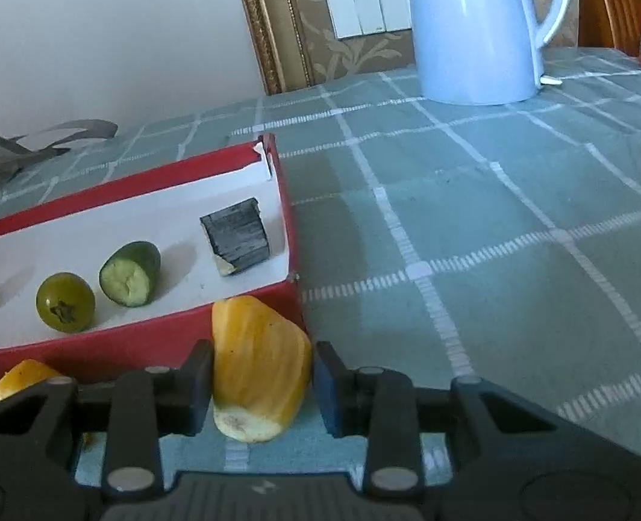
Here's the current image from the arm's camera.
The spot at pixel column 117, row 112 is farther from the camera than the spot at pixel column 234, row 111 by 160 mm.
Seen from the camera, the spot at pixel column 20, row 296 lies at a depth of 266 mm.
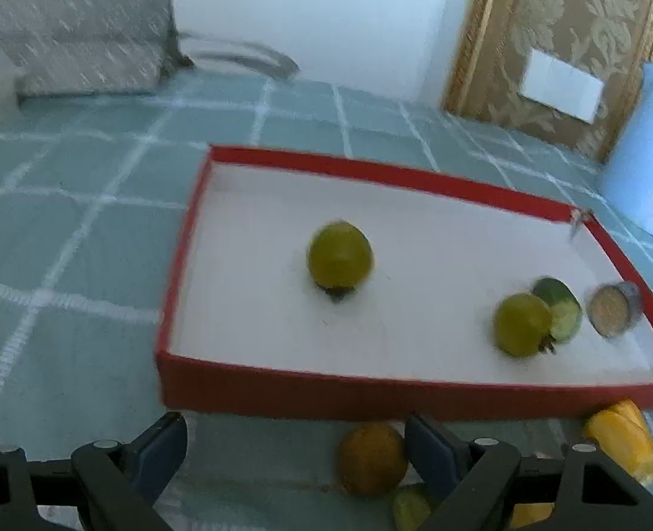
Seen from the camera, the spot at pixel column 328, row 138 lies at a depth of 435 mm.
